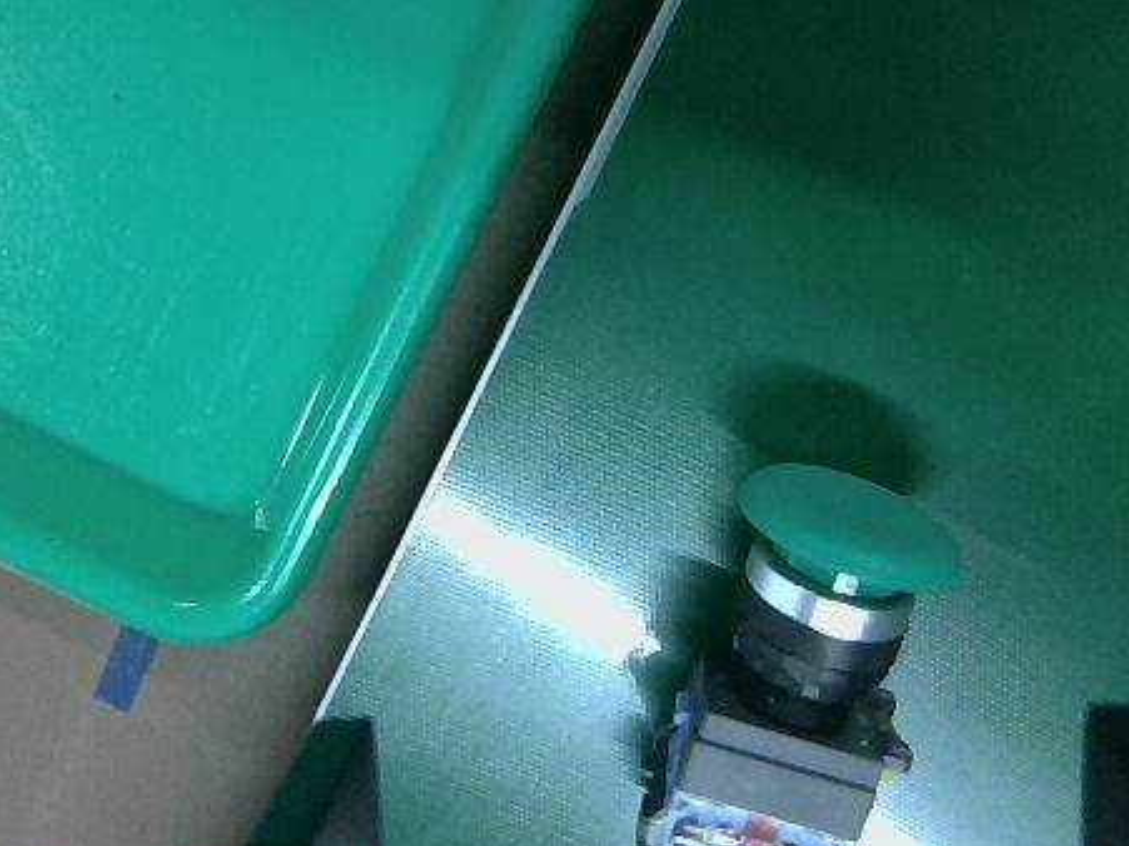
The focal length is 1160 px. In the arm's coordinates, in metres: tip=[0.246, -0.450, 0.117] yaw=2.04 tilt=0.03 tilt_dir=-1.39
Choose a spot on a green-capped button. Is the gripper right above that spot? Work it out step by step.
Green-capped button: at (857, 536)
Spot straight below the gripper: (709, 592)
Offset right in the image ~ 0.024 m
Offset up in the image ~ 0.018 m
Image right, in the arm's axes = (cos(yaw), sin(yaw)) = (cos(2.04), sin(2.04)) = (-0.452, 0.892)
Image up, in the arm's axes = (-sin(yaw), cos(yaw)) = (-0.892, -0.452)
Move = offset right * image right + offset up * image up = 0.024 * (-0.452, 0.892) + 0.018 * (-0.892, -0.452) = (-0.027, 0.013) m
Target = tip + move = (0.246, -0.450) + (-0.027, 0.013) = (0.219, -0.437) m
Length of the move = sqrt((-0.027)**2 + 0.013**2) = 0.030 m
Lined up (within 0.02 m)? 0.030 >= 0.02, so no
